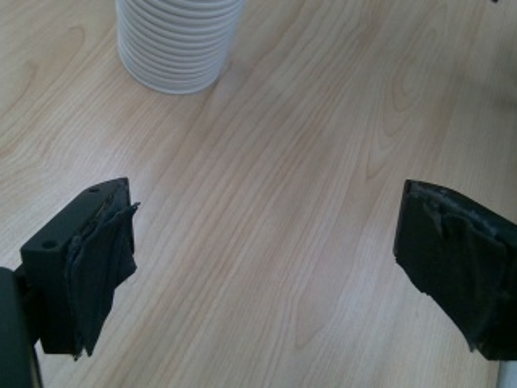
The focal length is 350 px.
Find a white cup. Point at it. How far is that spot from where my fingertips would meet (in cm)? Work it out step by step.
Where the fingertips would meet: pixel (261, 214), depth ≈ 11.2 cm
White cup: pixel (175, 33), depth ≈ 18.6 cm
Forward = object depth − fingertip depth = 18.6 − 11.2 = 7.4 cm
Right of the fingertips ≈ -3.9 cm
Down from the fingertips ≈ -9.2 cm
Distance = √(forward² + right² + down²) = √(7.4² + (-3.9)² + (-9.2)²) = 12.4 cm
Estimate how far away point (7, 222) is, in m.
0.177
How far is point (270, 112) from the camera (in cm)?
24.8
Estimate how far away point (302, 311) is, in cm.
19.9
